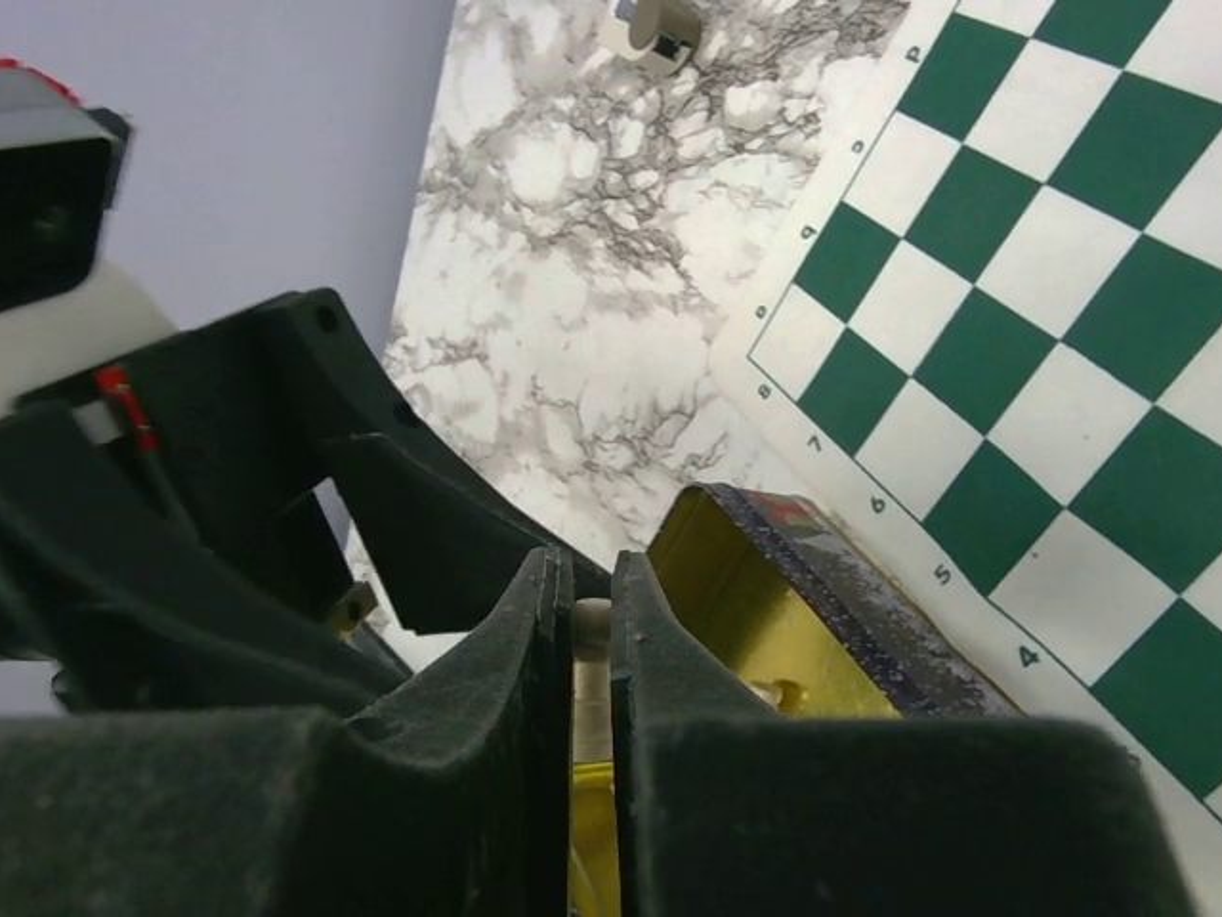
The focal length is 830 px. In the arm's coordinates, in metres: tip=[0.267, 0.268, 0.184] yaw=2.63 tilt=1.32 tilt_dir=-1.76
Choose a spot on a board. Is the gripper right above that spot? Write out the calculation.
Board: at (1075, 344)
Where the gripper would land: (1042, 619)
Offset right in the image ~ 0.025 m
Offset up in the image ~ 0.080 m
Image right, in the arm's axes = (cos(yaw), sin(yaw)) = (cos(2.63), sin(2.63)) = (-0.872, 0.490)
Image up, in the arm's axes = (-sin(yaw), cos(yaw)) = (-0.490, -0.872)
Move = offset right * image right + offset up * image up = 0.025 * (-0.872, 0.490) + 0.080 * (-0.490, -0.872) = (-0.061, -0.058) m
Target = tip + move = (0.267, 0.268) + (-0.061, -0.058) = (0.206, 0.210) m
Length of the move = sqrt((-0.061)**2 + (-0.058)**2) = 0.084 m
Lined up (within 0.02 m)? 0.084 >= 0.02, so no
